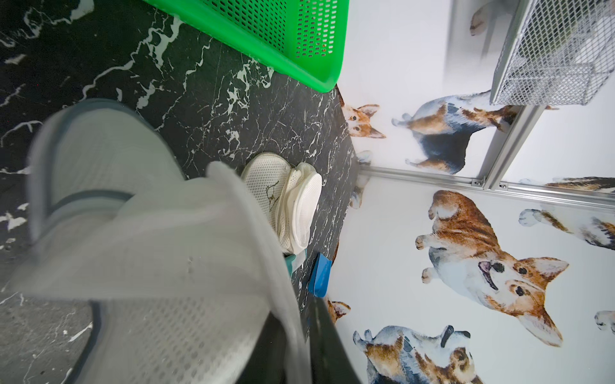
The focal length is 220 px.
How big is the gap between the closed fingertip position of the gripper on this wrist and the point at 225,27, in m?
0.213

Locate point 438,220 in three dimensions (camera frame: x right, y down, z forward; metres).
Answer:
(0.474, 0.105, 0.740)

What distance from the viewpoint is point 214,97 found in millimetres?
291

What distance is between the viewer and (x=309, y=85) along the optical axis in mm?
318

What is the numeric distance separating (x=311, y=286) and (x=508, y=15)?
0.685m

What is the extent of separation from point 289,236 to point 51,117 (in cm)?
35.6

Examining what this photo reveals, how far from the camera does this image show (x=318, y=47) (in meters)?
0.388

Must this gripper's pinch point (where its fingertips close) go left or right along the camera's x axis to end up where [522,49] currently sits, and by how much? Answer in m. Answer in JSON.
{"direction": "right", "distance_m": 0.303}

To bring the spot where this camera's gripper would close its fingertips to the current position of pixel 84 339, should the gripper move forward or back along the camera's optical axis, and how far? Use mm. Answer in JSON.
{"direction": "forward", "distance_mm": 118}

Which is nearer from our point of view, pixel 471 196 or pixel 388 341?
pixel 388 341

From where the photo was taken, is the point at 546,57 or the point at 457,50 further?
the point at 457,50

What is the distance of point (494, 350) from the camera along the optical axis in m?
0.549

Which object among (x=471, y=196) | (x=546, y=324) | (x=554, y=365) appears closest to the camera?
(x=554, y=365)

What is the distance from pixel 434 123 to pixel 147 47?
2.165 feet

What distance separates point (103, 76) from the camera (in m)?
0.197

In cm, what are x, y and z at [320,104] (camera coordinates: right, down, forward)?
(5.0, -19.3, 53.1)

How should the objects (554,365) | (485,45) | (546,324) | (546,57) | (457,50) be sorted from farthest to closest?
(546,324)
(554,365)
(457,50)
(485,45)
(546,57)

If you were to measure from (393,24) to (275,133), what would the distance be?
322mm

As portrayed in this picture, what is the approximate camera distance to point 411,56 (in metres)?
0.481

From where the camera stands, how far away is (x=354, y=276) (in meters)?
0.769

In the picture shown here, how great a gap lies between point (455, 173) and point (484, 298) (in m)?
0.367

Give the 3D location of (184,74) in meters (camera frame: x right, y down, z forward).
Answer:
(-0.137, -0.126, 0.255)

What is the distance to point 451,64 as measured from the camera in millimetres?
463

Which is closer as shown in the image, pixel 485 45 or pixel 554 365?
pixel 485 45

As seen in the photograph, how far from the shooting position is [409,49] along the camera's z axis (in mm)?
469

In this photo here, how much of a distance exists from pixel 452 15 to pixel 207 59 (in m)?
0.438

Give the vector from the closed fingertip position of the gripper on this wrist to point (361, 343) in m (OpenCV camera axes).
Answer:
(0.191, 0.405, 0.575)
